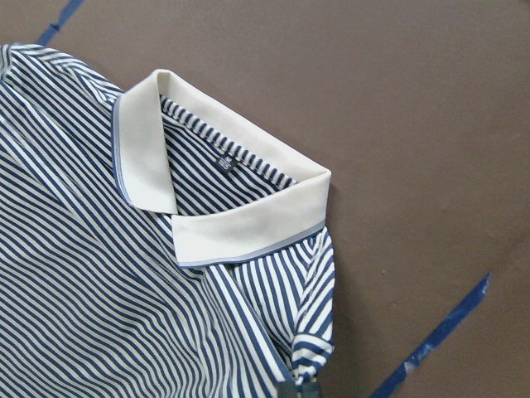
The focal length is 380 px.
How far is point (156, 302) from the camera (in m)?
0.299
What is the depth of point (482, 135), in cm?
28.7
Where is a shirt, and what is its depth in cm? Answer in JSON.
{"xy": [166, 250], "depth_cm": 29.1}
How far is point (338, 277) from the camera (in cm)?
29.4
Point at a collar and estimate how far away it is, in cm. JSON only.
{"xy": [245, 232], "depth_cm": 27.5}
